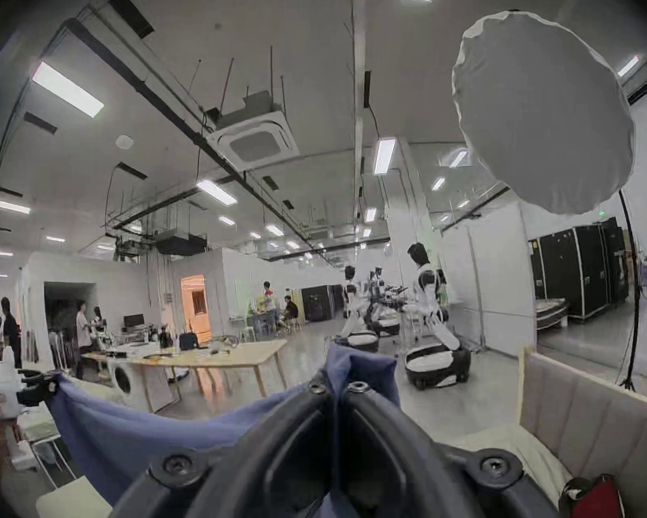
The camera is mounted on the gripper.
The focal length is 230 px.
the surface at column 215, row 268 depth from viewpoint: 21.9 ft
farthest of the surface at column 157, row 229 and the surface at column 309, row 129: The surface at column 157, row 229
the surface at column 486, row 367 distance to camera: 6.3 ft
